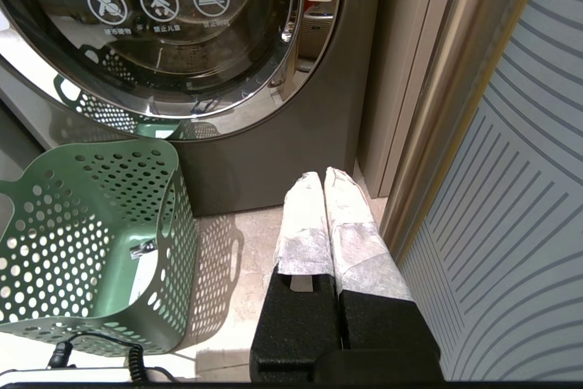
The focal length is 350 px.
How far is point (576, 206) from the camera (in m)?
0.202
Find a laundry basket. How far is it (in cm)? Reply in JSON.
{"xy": [99, 199], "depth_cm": 81.2}
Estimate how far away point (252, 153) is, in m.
0.760
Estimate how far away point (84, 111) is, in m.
0.622
